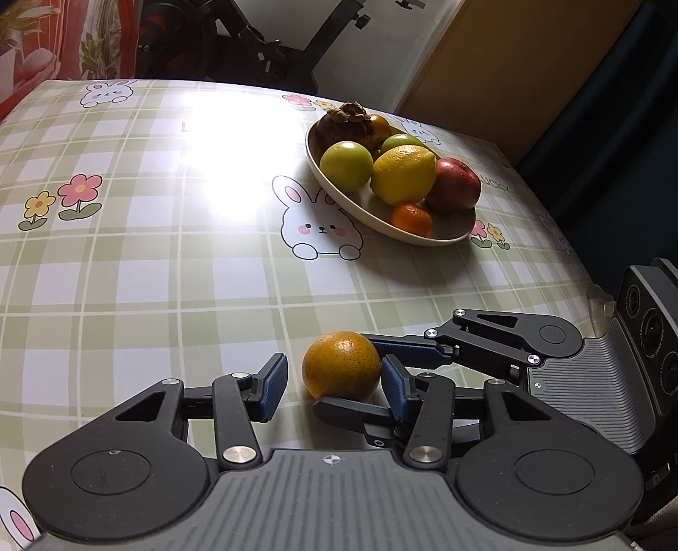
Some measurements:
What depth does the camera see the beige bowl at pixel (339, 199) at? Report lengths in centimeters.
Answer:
Its depth is about 25.1 cm.
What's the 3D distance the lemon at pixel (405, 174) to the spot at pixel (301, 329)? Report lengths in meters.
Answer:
Around 0.158 m.
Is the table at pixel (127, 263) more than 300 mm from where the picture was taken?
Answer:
no
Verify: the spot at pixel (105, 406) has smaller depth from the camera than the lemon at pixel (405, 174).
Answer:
yes
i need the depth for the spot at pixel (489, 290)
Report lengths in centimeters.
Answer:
It's about 29.5 cm away.
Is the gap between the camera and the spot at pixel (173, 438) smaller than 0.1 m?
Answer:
yes
